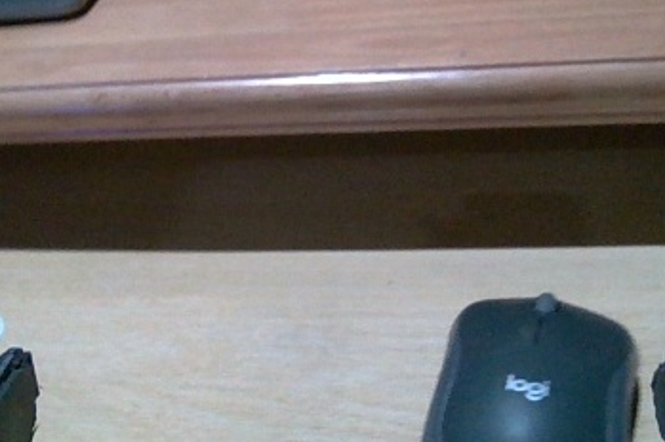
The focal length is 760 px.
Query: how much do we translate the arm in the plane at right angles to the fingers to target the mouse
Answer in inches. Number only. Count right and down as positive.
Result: +2.4, +3.3
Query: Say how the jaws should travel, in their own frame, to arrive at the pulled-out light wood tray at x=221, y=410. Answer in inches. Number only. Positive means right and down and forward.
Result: -1.1, +5.1, +4.9
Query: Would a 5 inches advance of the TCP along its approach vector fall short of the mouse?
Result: no
